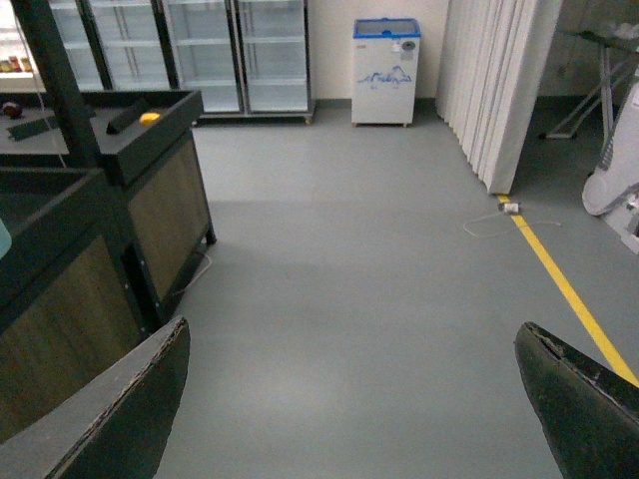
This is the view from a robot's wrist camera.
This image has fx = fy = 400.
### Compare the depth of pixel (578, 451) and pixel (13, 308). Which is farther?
Pixel (13, 308)

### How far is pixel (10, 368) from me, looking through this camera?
29.0 in

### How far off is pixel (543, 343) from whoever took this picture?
3.5 in

